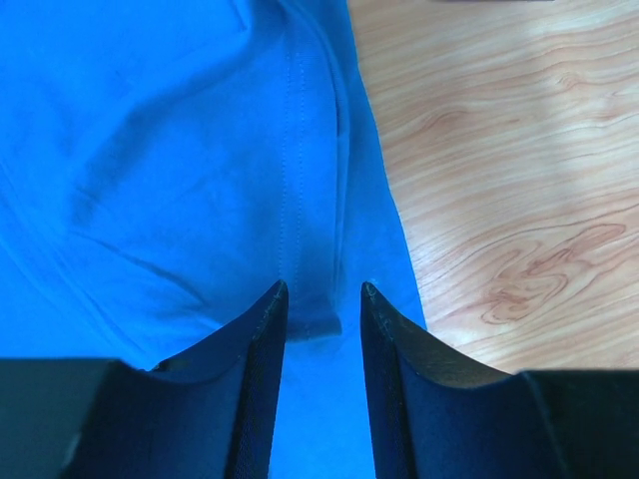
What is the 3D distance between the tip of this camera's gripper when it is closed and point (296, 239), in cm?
3.3

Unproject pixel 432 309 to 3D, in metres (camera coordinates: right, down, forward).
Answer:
(0.049, 0.031, 0.181)

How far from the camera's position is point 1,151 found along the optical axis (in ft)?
0.478

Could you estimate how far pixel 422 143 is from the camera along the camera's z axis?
0.170m

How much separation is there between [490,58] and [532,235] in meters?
0.082

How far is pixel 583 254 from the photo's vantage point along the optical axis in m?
0.185

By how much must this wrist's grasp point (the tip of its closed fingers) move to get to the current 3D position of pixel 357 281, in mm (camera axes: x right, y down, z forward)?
(15, -3, 26)

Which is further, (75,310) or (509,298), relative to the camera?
(509,298)

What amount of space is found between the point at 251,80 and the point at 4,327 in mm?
143

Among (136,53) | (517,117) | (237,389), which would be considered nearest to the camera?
(237,389)

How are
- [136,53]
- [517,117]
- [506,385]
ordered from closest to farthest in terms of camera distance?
[506,385] → [136,53] → [517,117]

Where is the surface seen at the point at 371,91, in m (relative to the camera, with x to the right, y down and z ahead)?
(0.019, -0.064, 0.165)

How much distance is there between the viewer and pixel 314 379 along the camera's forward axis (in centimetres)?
18.0

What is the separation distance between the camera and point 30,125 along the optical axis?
0.480 ft

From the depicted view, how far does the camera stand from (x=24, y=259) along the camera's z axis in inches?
6.12

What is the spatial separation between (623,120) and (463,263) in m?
0.100

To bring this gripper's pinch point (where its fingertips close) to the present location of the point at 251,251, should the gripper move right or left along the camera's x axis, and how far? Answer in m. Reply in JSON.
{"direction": "left", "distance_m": 0.031}

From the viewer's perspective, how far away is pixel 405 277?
17.6cm

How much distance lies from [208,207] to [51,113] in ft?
0.221

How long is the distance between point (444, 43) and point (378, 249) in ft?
0.306

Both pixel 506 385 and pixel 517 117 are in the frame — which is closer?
pixel 506 385

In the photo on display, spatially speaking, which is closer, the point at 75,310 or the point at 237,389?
the point at 237,389

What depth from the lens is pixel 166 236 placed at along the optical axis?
16.2 centimetres

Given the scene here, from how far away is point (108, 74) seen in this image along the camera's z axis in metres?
0.148

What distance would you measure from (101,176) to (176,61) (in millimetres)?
54

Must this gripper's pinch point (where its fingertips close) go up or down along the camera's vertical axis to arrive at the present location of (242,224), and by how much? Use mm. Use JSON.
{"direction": "up", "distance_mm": 28}

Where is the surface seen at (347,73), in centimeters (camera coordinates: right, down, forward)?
(0.9, -7.1, 16.2)
